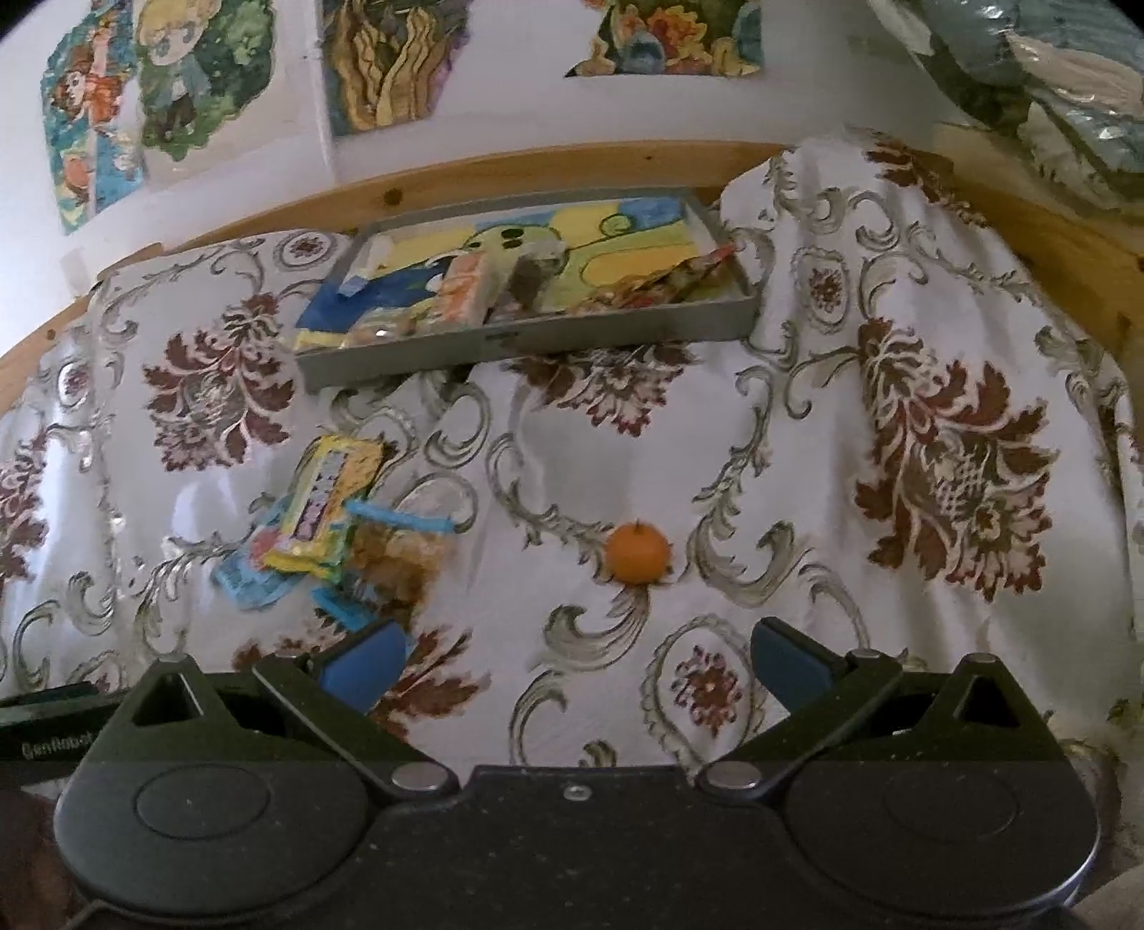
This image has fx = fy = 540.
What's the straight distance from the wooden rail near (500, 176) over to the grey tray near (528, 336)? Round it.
Somewhere around 27 centimetres.
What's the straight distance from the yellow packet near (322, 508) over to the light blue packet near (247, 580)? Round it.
Somewhere around 7 centimetres.
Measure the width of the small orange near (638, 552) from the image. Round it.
4 centimetres
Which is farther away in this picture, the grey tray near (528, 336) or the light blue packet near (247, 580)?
I'd go with the grey tray.
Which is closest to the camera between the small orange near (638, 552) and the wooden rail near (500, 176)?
The small orange is nearer the lens.
